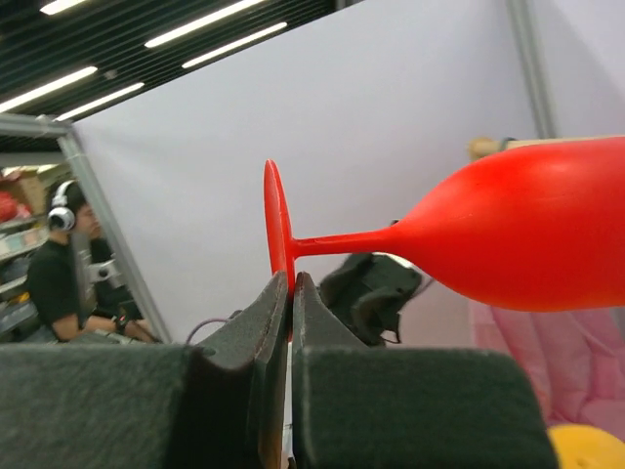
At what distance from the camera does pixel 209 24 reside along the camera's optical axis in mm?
3235

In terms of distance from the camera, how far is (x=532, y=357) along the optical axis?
635 mm

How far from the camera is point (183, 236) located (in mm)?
934

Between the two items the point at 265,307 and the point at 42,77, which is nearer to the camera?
the point at 265,307

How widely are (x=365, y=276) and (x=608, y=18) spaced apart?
1.949 feet

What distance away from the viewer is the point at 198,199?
911mm

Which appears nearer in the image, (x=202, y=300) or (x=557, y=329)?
(x=557, y=329)

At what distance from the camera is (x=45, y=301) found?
4.751 feet

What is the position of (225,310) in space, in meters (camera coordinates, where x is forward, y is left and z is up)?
(0.970, 0.216, -0.199)

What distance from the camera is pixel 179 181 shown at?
0.903m

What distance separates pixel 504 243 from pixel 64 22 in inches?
127.13

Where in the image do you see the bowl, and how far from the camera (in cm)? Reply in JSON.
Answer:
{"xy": [532, 235], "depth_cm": 14.1}

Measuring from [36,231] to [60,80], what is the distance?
1.721 metres

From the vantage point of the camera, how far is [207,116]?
0.866 metres

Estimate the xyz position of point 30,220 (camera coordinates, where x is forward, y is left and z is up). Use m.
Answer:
(4.036, 2.996, 0.126)

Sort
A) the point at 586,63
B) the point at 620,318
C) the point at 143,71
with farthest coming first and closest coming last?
the point at 143,71
the point at 620,318
the point at 586,63

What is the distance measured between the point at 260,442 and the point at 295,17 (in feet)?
12.404

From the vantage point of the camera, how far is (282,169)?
885mm
